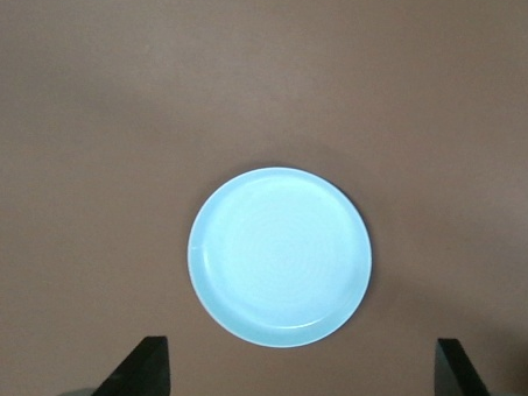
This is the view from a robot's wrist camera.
Question: How wide is the light blue plate, so I know how far to open the claw?
Answer: 18.7 cm wide.

Question: how far away is the light blue plate from the camera in this shot
Answer: Its depth is about 46.6 cm.

